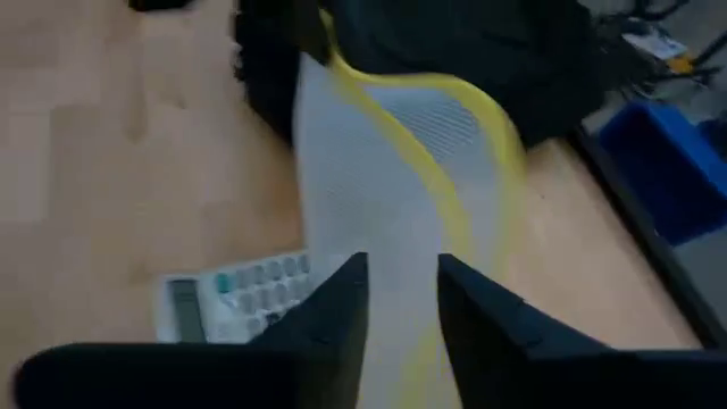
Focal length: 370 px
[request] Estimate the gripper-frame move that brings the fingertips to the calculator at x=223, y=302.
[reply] It's 135 millimetres left, 136 millimetres down and 175 millimetres forward.
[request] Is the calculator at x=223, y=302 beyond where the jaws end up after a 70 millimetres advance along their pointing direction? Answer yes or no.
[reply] yes
